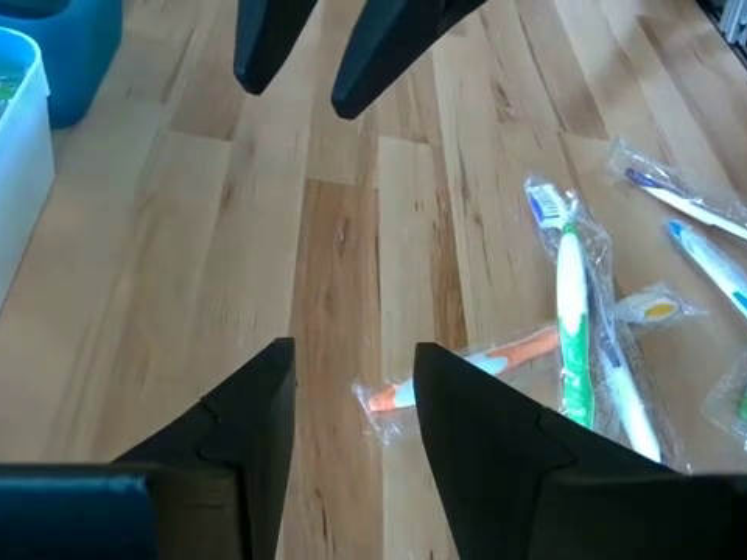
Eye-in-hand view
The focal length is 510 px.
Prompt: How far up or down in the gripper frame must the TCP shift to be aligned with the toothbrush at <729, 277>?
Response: down: 4.1 centimetres

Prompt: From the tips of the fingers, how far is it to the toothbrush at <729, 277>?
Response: roughly 30.2 centimetres

